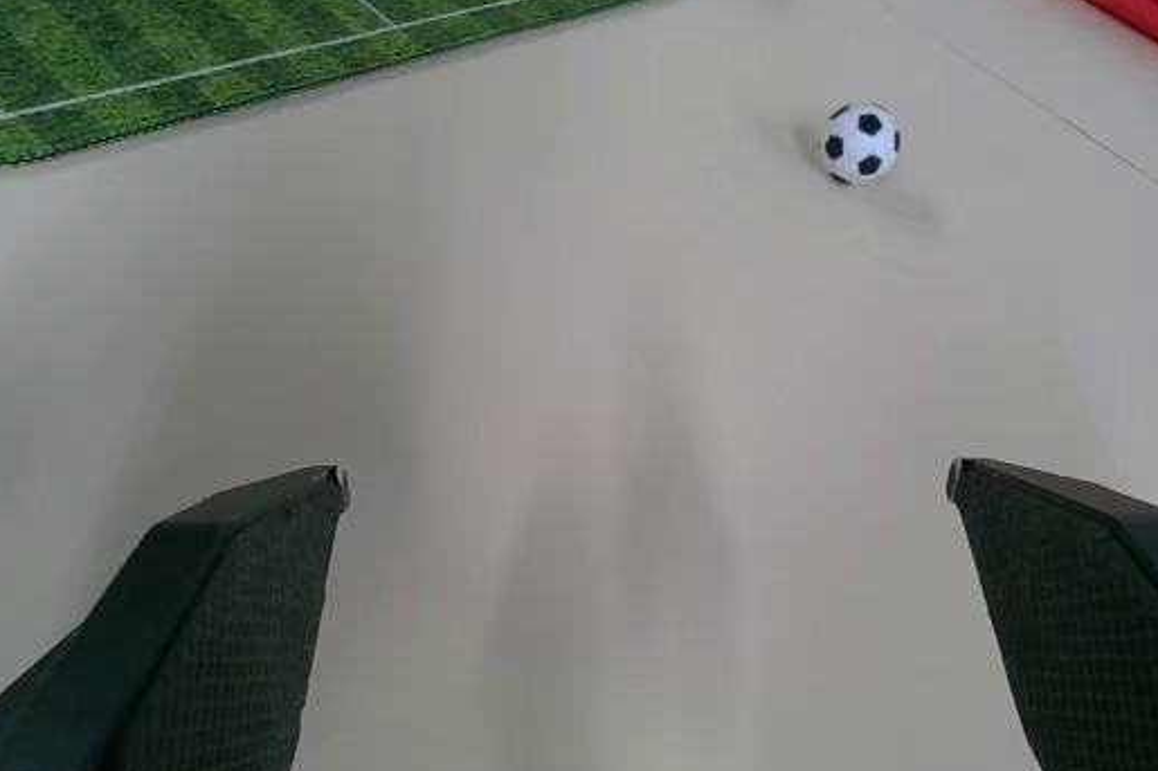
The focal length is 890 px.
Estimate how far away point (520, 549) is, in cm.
16.8
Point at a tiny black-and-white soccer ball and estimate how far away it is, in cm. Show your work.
Location: (862, 142)
Edge pixels: (817, 144), (900, 144)
Size in pixels = 900 − 817 = 83 px
Physical size ≈ 2.4 cm
Distance = focal length × physical size ÷ size in pixels = 890 × 2.4 ÷ 83 = 25.7 cm
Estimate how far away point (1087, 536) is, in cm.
7.6
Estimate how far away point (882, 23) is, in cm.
36.7
